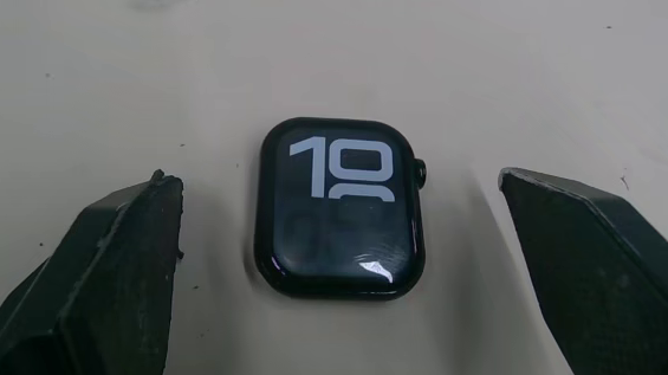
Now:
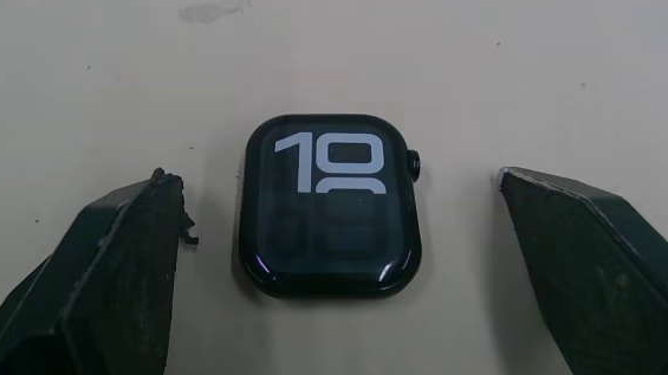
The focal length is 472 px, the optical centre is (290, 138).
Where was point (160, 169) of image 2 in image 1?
on the gripper
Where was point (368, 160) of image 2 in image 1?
moved
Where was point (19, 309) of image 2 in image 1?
on the gripper
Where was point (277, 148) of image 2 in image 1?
moved
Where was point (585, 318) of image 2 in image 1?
on the gripper
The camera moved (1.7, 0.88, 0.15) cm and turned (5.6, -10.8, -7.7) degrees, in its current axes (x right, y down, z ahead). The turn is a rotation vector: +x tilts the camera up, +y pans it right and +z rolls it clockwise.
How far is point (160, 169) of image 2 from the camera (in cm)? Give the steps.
Same point in image 1: it moves with the camera, so can't triangulate
Depth by eye: about 10.3 cm
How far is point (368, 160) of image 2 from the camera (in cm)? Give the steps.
Same point in image 1: it moved, so can't triangulate
Depth by eye: about 9.9 cm
